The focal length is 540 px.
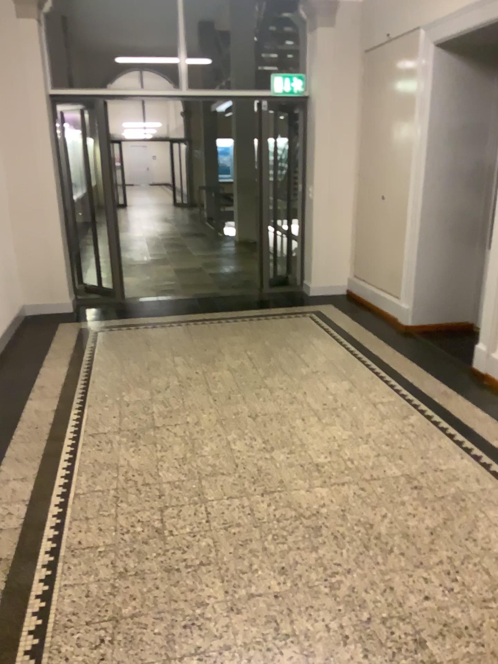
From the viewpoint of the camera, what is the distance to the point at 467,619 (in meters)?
1.87

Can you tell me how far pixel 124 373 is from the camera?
4.03m

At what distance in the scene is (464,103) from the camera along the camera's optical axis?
446 cm

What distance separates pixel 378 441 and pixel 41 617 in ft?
6.20

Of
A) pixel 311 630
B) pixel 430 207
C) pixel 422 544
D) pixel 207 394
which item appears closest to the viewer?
pixel 311 630

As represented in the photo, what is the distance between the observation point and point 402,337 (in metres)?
4.68

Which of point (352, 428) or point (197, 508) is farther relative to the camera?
point (352, 428)

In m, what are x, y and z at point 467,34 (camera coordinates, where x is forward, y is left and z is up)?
(3.93, -1.58, 2.10)

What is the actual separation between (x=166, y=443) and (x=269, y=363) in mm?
1374

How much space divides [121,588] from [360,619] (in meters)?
0.87

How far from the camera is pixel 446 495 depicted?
2559 millimetres

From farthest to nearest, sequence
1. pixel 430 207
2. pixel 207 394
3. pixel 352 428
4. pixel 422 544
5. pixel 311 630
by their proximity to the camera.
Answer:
pixel 430 207
pixel 207 394
pixel 352 428
pixel 422 544
pixel 311 630

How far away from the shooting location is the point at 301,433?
3156 millimetres

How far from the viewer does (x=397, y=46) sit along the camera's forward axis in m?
4.82

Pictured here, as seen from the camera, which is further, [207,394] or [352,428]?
[207,394]

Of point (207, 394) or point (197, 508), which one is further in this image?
point (207, 394)

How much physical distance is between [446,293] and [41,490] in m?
3.73

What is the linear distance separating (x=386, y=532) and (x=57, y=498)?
1.51 m

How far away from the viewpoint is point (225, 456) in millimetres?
2914

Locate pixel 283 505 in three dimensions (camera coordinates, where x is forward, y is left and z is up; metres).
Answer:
(2.49, -0.16, -0.83)

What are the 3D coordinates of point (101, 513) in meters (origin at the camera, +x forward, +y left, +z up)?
(2.44, 0.66, -0.85)

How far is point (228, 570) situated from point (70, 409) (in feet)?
5.86

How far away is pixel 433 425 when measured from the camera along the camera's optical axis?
3203 millimetres
